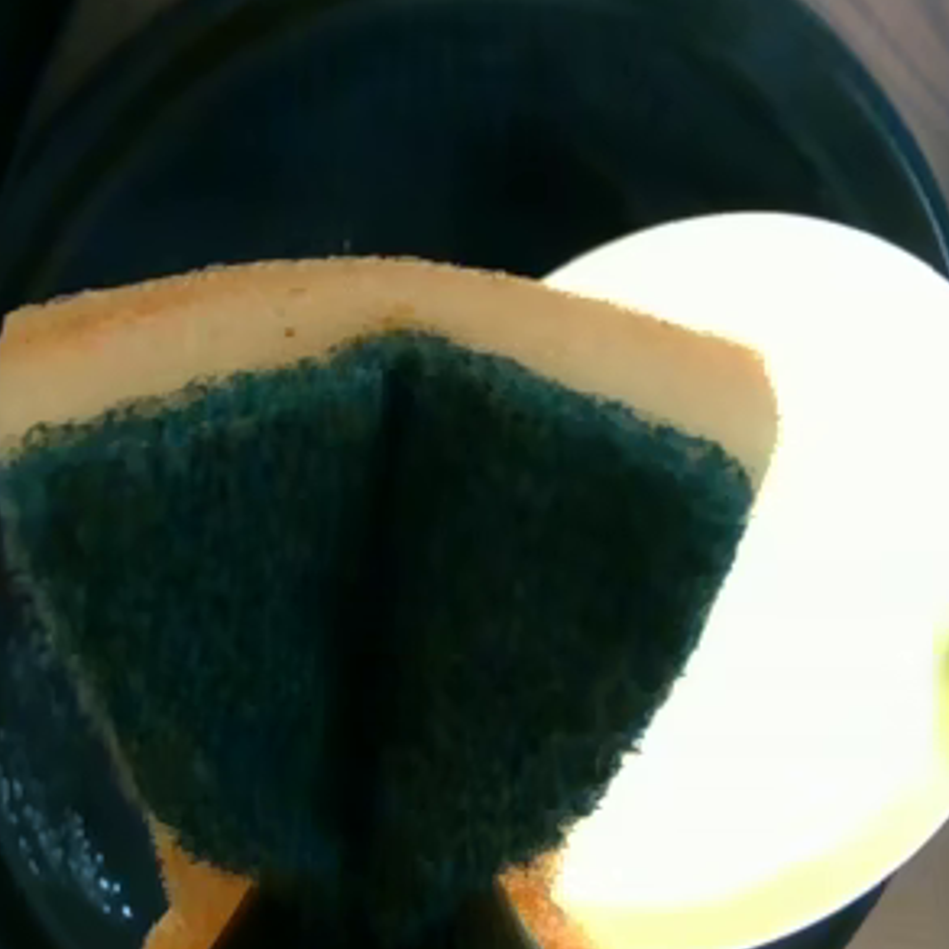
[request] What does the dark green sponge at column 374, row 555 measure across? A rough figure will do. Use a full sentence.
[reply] Measured across, the dark green sponge at column 374, row 555 comes to 0.04 metres.
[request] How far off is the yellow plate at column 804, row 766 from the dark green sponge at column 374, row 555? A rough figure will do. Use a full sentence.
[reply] The segment joining the dark green sponge at column 374, row 555 and the yellow plate at column 804, row 766 has a length of 0.26 metres.
